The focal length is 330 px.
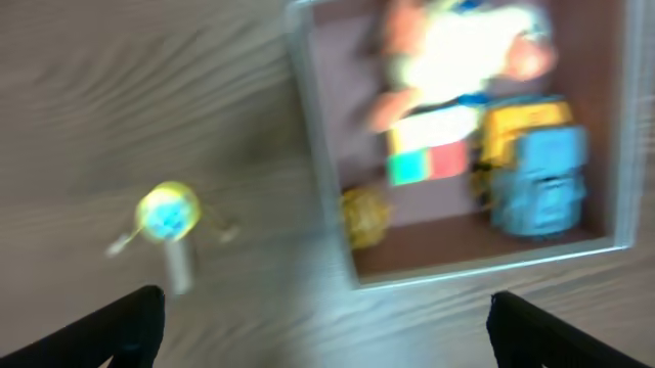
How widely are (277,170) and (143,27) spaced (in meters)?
0.160

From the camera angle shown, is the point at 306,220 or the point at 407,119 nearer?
the point at 407,119

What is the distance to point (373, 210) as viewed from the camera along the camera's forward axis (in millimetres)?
268

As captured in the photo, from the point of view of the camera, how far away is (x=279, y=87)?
283mm

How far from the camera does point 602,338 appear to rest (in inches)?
14.08

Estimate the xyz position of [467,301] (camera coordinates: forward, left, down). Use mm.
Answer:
(344, -144, 121)

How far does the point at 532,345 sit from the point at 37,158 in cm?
39.1

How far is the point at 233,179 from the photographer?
307mm

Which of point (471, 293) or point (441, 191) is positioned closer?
point (441, 191)

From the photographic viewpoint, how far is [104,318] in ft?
0.235

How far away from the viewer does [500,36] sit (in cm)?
22.5

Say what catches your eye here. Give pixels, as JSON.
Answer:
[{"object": "box", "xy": [314, 153]}]

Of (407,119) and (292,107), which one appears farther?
(292,107)

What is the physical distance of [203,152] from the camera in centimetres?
30.0

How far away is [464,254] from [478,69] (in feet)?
0.435

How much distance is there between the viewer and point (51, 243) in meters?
0.325

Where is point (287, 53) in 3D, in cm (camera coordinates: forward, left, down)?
(27.5, 3.4, -10.9)

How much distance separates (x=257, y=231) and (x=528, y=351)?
0.886 feet
